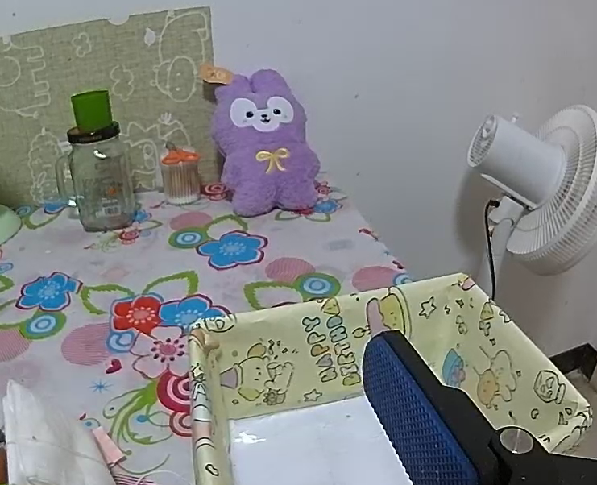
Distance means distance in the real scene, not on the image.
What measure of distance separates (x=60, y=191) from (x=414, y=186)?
0.634 metres

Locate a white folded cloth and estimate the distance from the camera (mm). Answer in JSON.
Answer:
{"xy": [52, 454], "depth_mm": 244}

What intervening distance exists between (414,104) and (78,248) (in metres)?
0.607

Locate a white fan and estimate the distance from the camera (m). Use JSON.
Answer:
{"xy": [549, 184], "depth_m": 0.743}

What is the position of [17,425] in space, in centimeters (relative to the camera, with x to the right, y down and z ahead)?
(-15.9, 11.4, 24.6)

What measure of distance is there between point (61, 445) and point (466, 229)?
893mm

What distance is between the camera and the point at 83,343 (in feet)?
1.411

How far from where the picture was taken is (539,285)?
113.5 centimetres

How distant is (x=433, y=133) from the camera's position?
0.879 meters

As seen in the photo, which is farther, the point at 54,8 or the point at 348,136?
the point at 348,136

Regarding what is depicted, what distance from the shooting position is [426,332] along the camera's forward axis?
35.0cm

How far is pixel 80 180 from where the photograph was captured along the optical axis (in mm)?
619

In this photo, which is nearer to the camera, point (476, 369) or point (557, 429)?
point (557, 429)

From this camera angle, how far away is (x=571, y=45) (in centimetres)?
88.1

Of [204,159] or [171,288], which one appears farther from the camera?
[204,159]

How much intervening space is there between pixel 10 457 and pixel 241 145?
0.528 meters

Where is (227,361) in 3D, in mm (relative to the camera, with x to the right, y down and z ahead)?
(-44, 78, 318)

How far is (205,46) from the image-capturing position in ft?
2.348

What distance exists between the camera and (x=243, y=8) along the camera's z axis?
0.705m

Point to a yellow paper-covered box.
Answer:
(383, 438)
